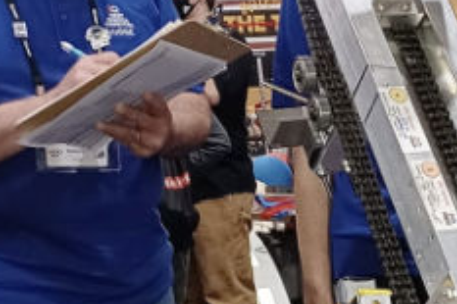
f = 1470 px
**Quick check: how far is the lanyard seen at column 14, row 8 from the clipboard seen at column 130, row 83? In m, please. Tell me briefly.**
About 0.3 m.

**Can you tell how far the clipboard is from the camera? In m, please. Tell me briefly.**
Somewhere near 1.7 m.

